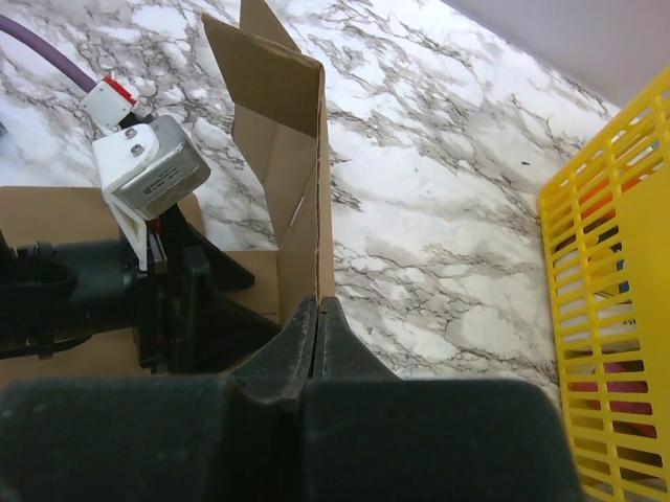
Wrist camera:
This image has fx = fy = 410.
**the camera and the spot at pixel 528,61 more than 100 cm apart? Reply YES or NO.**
NO

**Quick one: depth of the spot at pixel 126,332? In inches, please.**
Roughly 12.7 in

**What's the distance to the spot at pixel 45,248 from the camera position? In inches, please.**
Roughly 8.7 in

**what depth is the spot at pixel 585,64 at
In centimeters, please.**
Roughly 52.2 cm

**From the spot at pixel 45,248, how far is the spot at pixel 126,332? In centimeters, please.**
Roughly 12.1 cm

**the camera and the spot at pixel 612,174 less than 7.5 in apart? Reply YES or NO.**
NO

